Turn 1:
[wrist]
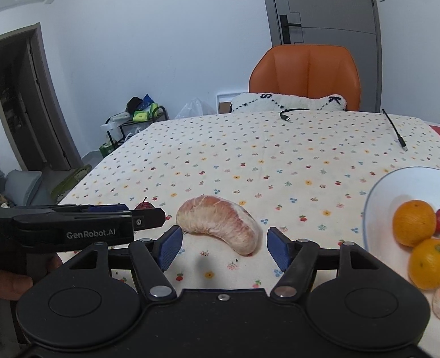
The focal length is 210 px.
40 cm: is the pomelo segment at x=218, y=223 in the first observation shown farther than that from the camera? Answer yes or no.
No.

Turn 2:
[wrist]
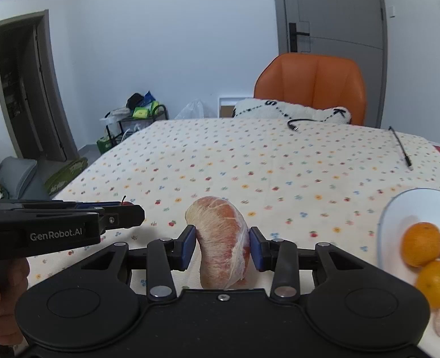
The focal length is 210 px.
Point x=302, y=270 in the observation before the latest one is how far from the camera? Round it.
Approx. 7 cm.

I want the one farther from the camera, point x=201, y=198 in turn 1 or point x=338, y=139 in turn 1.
Point x=338, y=139 in turn 1.

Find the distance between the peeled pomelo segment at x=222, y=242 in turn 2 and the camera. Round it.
Approx. 12 cm.

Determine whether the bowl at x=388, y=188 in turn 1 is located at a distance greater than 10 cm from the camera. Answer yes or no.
Yes.

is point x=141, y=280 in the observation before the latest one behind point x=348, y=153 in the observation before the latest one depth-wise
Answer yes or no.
No.

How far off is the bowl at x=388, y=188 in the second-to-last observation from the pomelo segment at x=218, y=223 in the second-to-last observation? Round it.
Approx. 16 cm.

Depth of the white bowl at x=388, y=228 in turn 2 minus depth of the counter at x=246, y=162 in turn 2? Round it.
Approx. -17 cm.

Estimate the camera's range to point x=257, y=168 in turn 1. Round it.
Approx. 27 cm.

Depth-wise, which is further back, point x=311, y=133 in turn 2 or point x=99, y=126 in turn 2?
Point x=99, y=126 in turn 2.

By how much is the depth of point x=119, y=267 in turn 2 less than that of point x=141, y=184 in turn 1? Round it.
23 cm.

